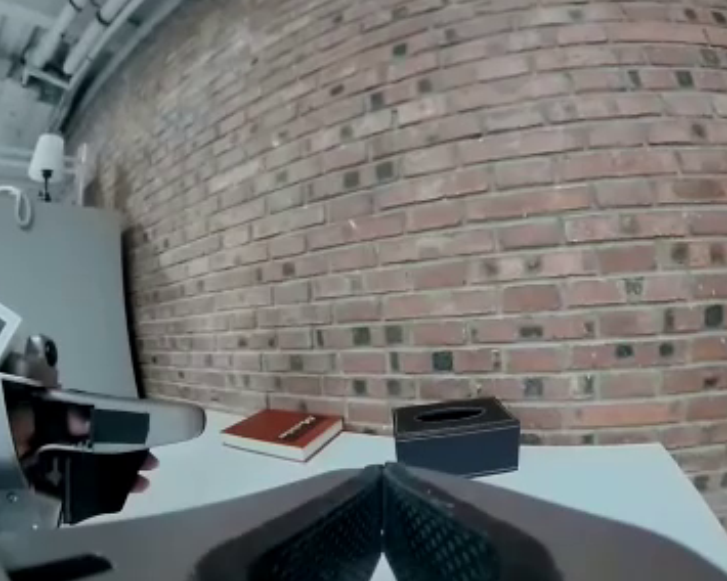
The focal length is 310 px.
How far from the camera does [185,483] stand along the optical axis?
1.581 ft

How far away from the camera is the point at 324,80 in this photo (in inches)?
27.39

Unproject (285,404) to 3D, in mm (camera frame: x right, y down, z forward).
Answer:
(-206, 294, 769)

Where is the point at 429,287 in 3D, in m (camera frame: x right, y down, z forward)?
(0.128, -0.007, 0.599)

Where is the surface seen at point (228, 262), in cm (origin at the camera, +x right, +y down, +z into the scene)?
(-38.1, -8.0, 84.5)

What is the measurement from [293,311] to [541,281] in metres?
0.55

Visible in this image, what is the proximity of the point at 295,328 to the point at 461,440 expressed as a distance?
467 mm

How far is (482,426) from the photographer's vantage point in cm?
42.9

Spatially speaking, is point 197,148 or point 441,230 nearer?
point 441,230

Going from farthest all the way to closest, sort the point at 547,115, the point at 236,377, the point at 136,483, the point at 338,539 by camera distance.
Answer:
the point at 236,377
the point at 547,115
the point at 136,483
the point at 338,539

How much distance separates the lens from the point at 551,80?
0.48m

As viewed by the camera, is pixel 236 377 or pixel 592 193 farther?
pixel 236 377

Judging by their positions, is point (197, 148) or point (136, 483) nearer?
point (136, 483)

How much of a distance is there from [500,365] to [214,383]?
2.695ft

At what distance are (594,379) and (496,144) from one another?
1.567ft

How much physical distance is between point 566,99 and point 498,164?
0.19 m

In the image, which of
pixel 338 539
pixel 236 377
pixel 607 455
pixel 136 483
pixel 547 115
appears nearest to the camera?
pixel 338 539

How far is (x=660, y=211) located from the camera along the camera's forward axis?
40.4 centimetres

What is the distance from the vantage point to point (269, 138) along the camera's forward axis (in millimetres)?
772

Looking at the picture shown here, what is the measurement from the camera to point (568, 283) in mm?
484

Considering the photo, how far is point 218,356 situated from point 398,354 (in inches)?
22.49

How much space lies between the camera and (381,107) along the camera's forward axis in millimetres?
632

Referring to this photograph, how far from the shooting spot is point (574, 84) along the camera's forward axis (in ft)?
1.50
